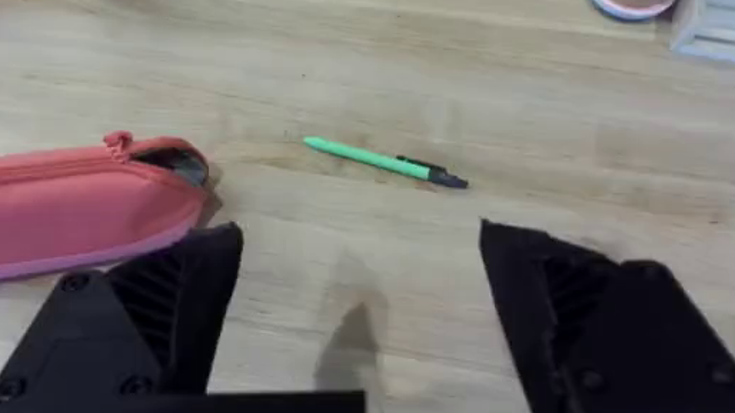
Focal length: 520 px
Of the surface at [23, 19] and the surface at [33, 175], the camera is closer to the surface at [33, 175].
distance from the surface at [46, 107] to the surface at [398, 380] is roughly 40.6 cm
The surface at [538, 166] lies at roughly 44.8 cm from the camera.
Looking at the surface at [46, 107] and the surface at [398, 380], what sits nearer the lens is the surface at [398, 380].
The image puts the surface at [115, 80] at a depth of 49.4 cm.
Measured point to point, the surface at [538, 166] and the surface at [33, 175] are 39.1 cm apart.
